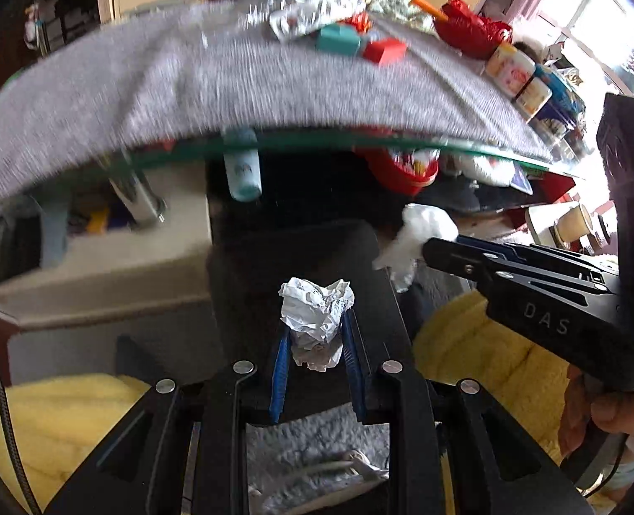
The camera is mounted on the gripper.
Which is closer to where the photo was taken from, the spot at pixel (397, 106) or the spot at pixel (284, 232)? -> spot at pixel (397, 106)
depth from camera for the spot at pixel (357, 68)
(Unit: meters) Digits only. -> 0.187
Answer this for the image: the spot at pixel (150, 67) closer to the camera than the spot at pixel (317, 172)? (yes/no) -> yes
How far is the spot at pixel (284, 232) to the spot at pixel (397, 106), in meters? Digits only. -> 0.175
So how far away from us is the spot at pixel (301, 52) in this picture, in meters? Digits only. -> 0.181
Find the depth of the spot at pixel (307, 441). (Unit: meters) Digits only. -> 0.388
